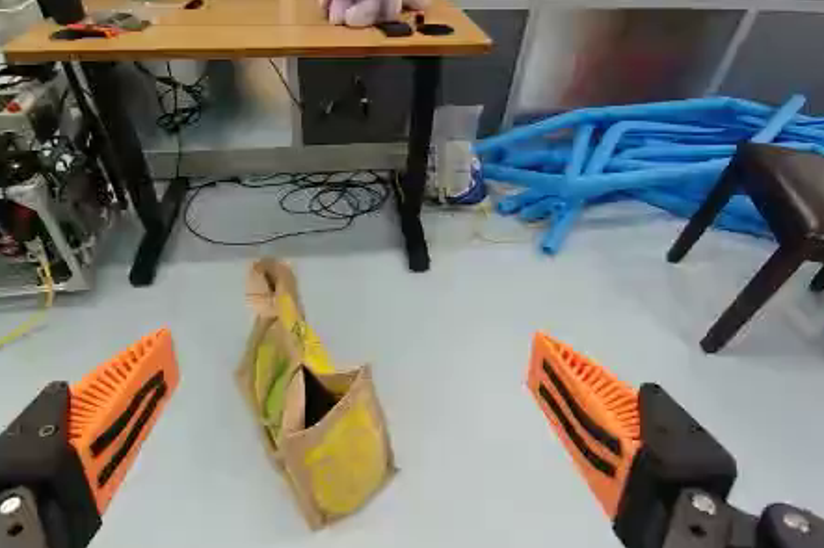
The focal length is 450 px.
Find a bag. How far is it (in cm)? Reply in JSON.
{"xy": [317, 450], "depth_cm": 75.5}
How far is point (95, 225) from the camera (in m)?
1.423
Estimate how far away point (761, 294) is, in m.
1.045
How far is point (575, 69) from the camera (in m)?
1.718
